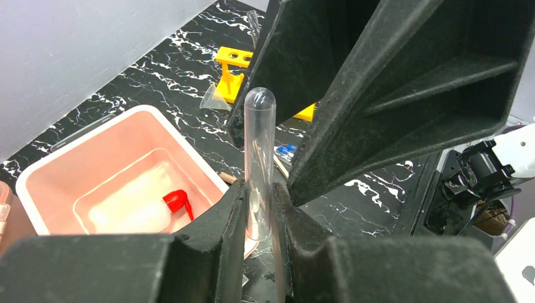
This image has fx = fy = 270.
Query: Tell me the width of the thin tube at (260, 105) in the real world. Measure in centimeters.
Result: 1.2
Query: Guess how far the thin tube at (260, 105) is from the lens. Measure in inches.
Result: 4.0
